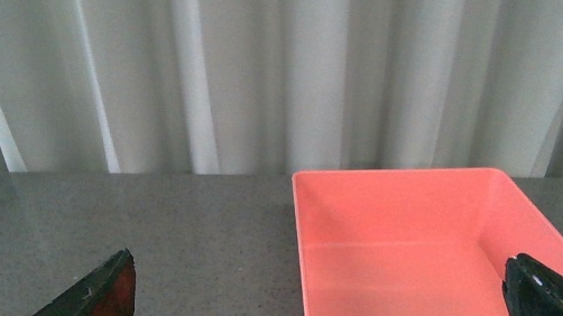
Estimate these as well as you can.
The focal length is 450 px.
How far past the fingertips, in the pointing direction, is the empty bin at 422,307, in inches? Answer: 10.1 inches more.
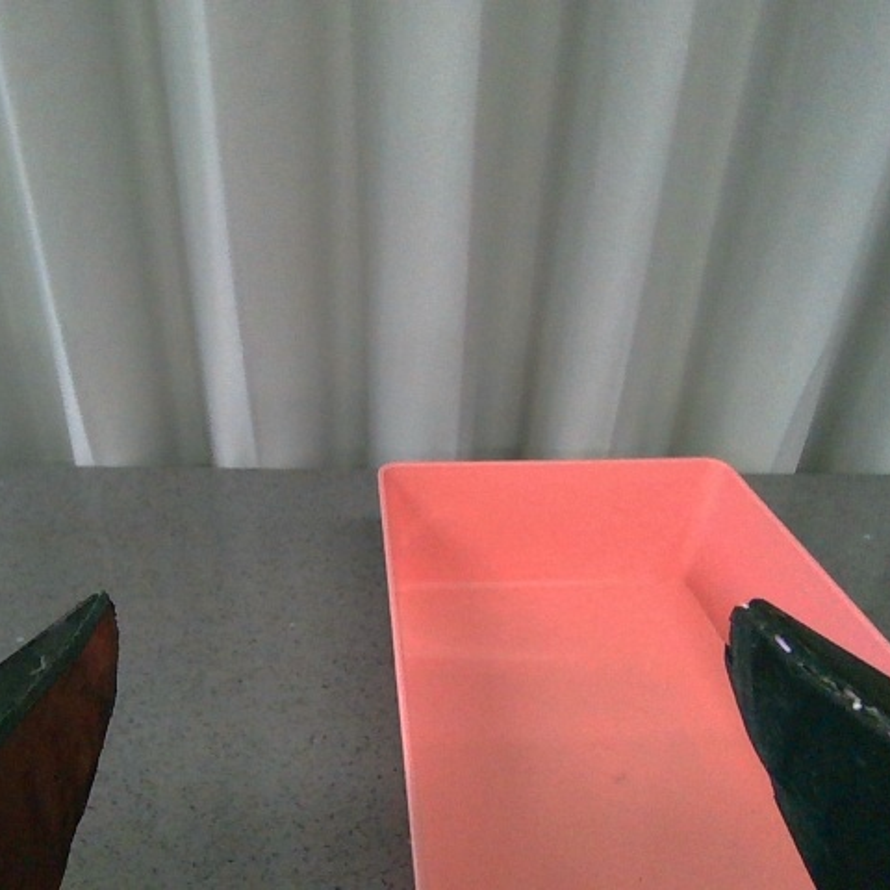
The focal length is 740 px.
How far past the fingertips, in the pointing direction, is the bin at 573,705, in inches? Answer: 9.5 inches more.
